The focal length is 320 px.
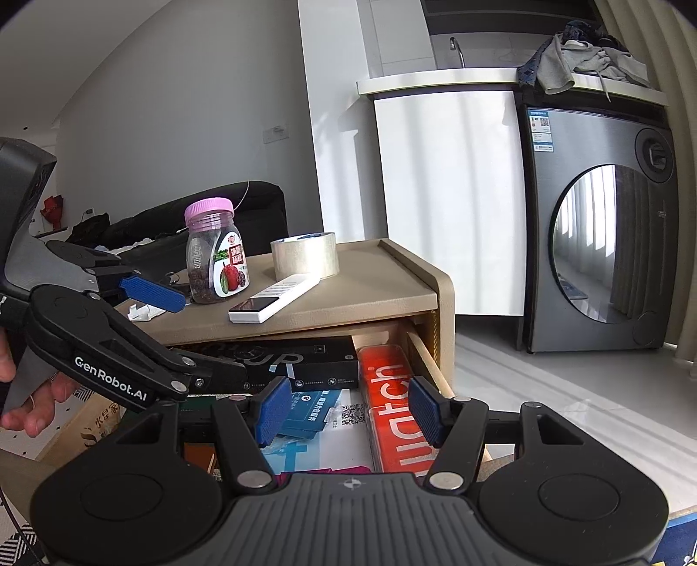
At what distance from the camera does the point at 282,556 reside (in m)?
0.037

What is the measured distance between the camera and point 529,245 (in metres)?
0.882

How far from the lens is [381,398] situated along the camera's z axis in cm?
29.4

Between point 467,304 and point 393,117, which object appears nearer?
point 393,117

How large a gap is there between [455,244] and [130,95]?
2.823m

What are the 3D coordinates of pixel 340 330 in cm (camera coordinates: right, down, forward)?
(-1.0, 2.6, 39.6)

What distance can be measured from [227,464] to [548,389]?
95.8 centimetres

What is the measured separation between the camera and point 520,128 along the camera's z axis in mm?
760

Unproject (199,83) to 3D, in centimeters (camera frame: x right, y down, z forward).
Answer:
(-101.0, -151.8, 162.3)

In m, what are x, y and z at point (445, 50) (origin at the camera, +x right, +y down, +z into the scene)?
(0.437, -1.175, 1.076)

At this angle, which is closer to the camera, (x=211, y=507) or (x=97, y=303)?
(x=211, y=507)

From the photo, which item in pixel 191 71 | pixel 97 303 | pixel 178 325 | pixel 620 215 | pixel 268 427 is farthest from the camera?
pixel 191 71

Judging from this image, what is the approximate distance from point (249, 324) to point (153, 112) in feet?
8.433

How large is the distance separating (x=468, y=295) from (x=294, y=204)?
113.0 centimetres

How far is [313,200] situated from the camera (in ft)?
5.516

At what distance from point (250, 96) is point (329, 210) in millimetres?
1097

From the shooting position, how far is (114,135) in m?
2.010

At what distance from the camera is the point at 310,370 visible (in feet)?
1.083

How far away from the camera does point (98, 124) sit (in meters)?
2.043

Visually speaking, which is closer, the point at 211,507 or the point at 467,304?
the point at 211,507

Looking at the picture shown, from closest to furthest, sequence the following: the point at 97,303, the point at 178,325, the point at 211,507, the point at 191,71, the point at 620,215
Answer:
the point at 211,507, the point at 97,303, the point at 178,325, the point at 620,215, the point at 191,71

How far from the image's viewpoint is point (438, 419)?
0.314 ft

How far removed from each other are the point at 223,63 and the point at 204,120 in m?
0.415
